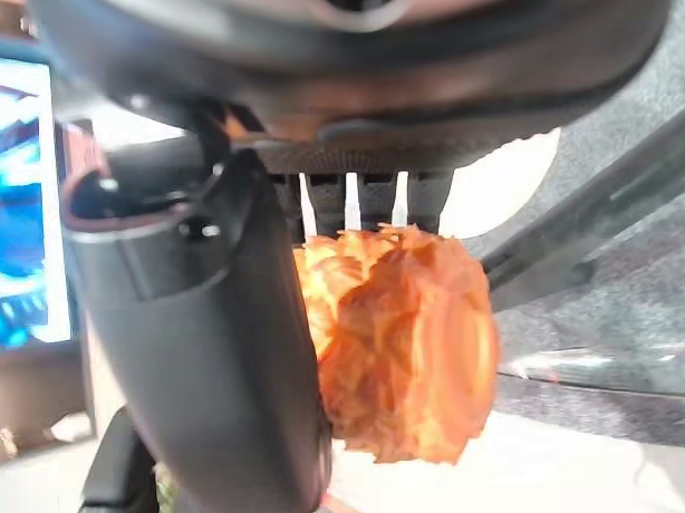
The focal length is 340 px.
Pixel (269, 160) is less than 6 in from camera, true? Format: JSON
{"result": true}
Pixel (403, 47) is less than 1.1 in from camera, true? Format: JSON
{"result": false}
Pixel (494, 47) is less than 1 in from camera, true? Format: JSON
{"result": false}
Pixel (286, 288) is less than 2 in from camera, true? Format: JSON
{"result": false}
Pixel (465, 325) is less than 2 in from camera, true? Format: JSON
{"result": false}
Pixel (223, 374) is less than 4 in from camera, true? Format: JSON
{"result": true}
